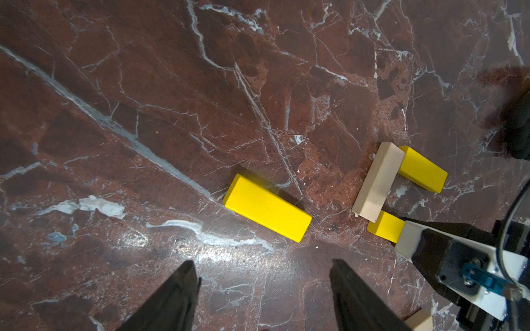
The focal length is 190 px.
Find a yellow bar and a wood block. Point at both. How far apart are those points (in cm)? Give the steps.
Yellow bar: at (249, 200), depth ≈ 17.3 cm
Wood block: at (385, 166), depth ≈ 22.1 cm
Difference across the image ≈ 16.1 cm
Depth difference = 22.1 - 17.3 = 4.8 cm
Distance = √(difference across the image² + depth difference²) = √(16.1² + 4.8²) = 16.8 cm
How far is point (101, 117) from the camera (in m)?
0.143
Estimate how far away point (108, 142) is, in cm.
14.7
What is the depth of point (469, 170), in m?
0.300
